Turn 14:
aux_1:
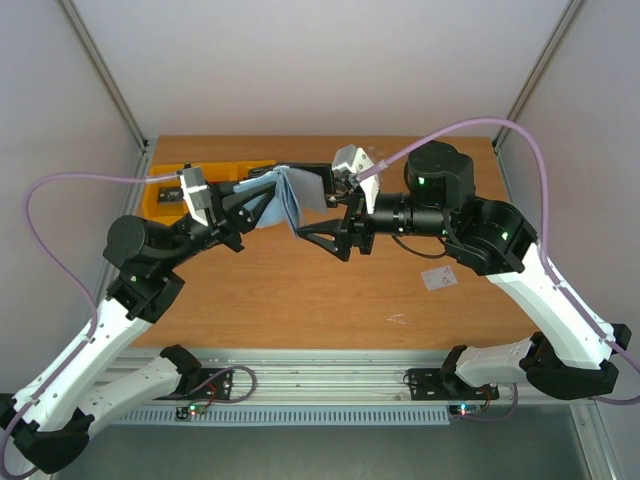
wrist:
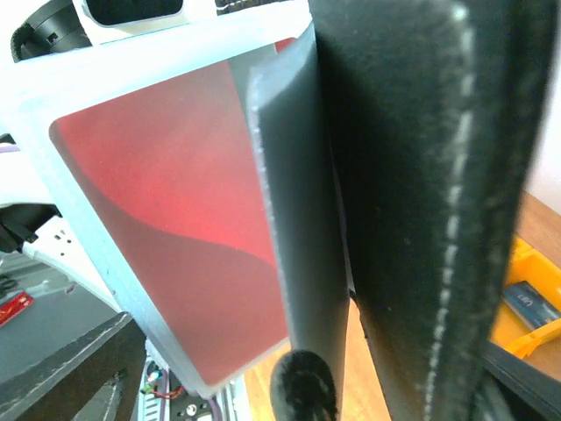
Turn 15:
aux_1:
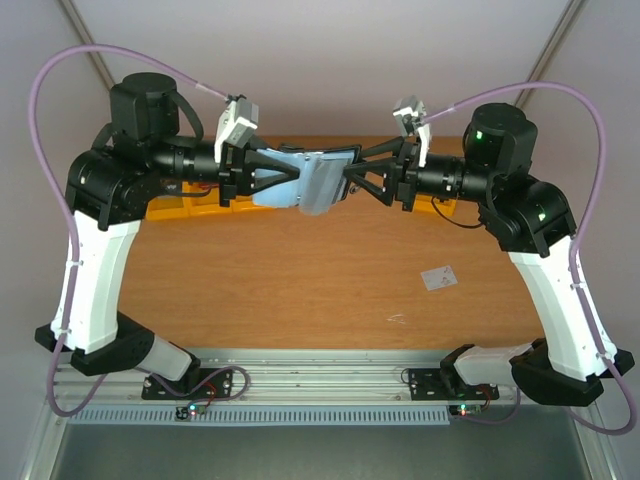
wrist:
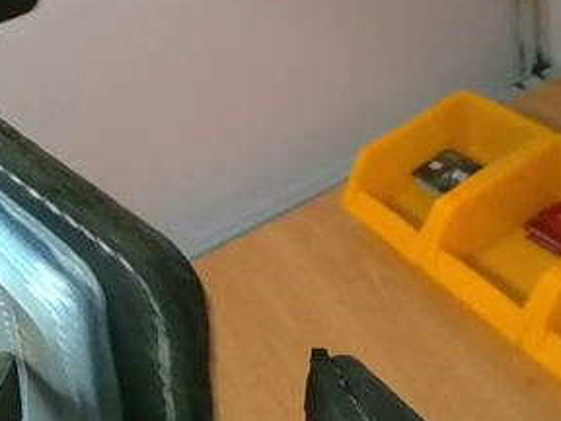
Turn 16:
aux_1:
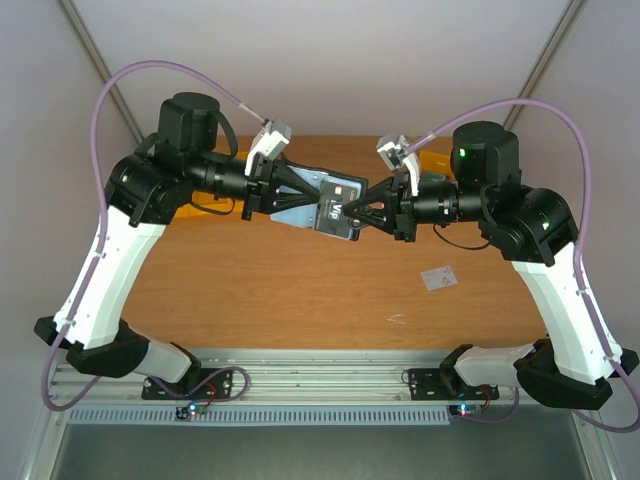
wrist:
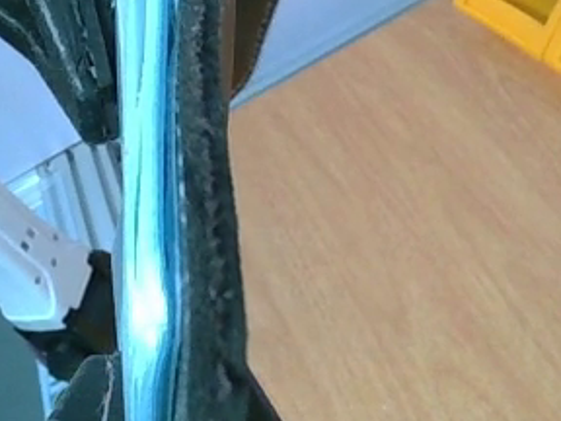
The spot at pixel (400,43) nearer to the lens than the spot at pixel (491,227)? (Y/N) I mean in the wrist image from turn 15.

N

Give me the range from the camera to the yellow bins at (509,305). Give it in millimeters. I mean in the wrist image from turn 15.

683 mm

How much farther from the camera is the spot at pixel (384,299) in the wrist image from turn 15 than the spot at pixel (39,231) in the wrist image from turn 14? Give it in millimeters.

341 mm

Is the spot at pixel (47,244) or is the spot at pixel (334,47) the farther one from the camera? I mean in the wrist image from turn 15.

the spot at pixel (334,47)

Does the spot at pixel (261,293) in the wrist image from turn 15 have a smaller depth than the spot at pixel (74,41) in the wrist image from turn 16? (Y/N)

N

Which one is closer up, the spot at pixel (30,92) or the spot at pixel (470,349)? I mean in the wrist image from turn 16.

the spot at pixel (470,349)

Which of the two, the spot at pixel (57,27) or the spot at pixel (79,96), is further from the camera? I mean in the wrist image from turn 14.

the spot at pixel (57,27)

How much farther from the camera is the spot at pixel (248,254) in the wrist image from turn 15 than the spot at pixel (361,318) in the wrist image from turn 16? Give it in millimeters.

219 mm

